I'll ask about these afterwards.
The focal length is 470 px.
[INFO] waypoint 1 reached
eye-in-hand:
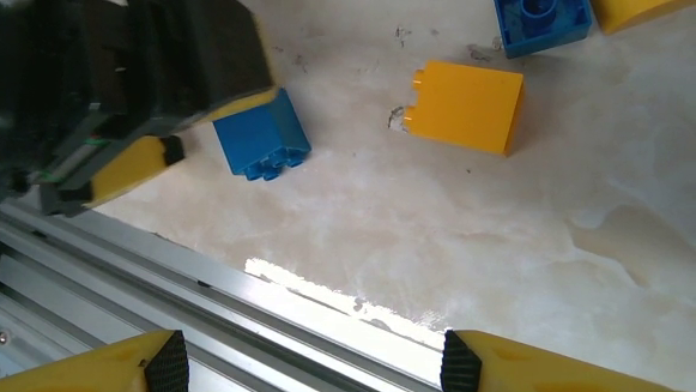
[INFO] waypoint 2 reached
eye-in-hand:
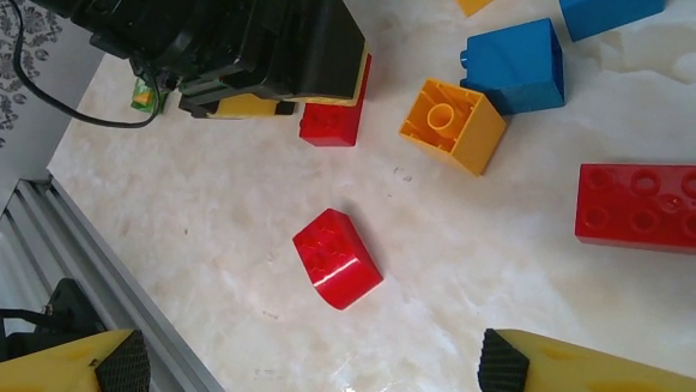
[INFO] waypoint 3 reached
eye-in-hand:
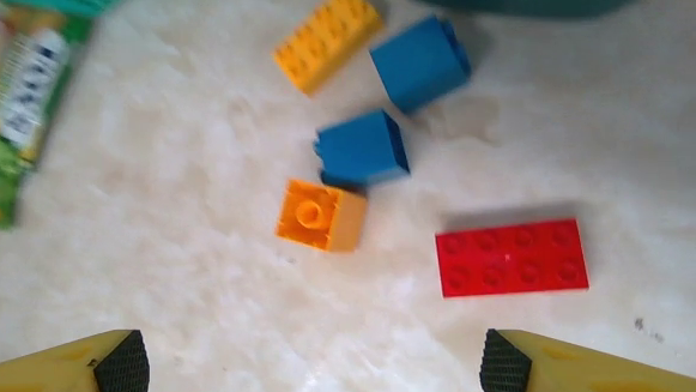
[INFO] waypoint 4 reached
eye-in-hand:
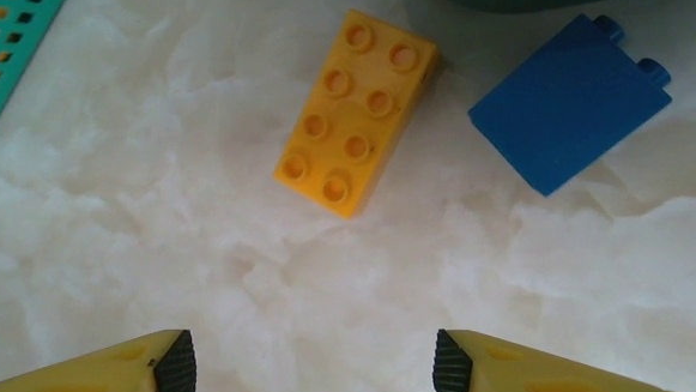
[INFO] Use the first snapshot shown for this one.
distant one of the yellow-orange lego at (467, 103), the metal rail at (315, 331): the metal rail
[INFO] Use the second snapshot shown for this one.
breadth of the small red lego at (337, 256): 0.037 m
